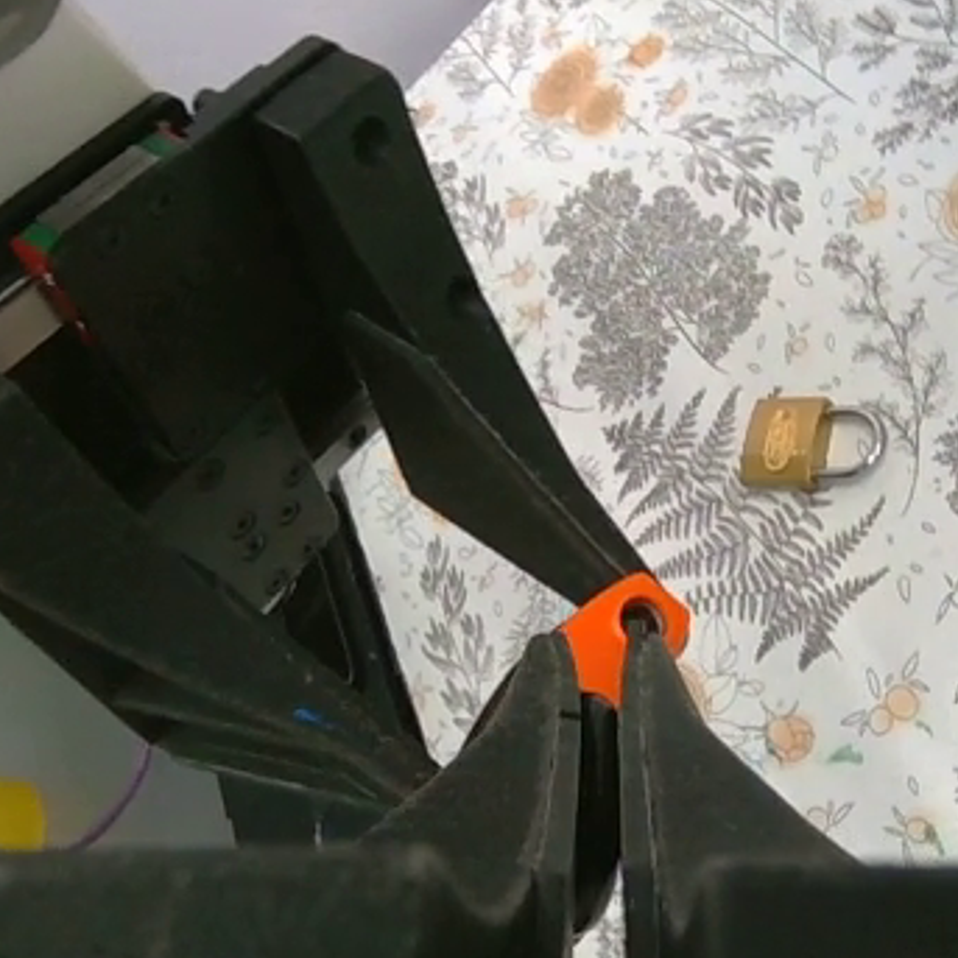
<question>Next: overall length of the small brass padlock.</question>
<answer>5.5 cm.</answer>
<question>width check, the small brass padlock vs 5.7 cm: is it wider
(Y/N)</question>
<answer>N.</answer>
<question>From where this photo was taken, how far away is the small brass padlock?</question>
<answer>42.9 cm.</answer>
